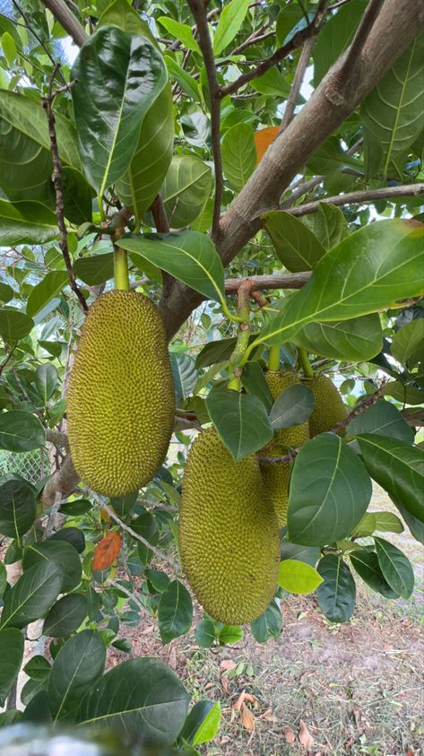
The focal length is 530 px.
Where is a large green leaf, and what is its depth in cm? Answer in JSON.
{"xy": [114, 99], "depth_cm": 63.1}
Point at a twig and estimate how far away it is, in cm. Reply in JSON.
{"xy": [59, 188], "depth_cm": 67.8}
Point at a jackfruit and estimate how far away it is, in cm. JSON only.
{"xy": [121, 395], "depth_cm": 77.5}
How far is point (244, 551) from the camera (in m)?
0.784
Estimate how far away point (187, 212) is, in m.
0.848
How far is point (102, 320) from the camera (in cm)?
79.1
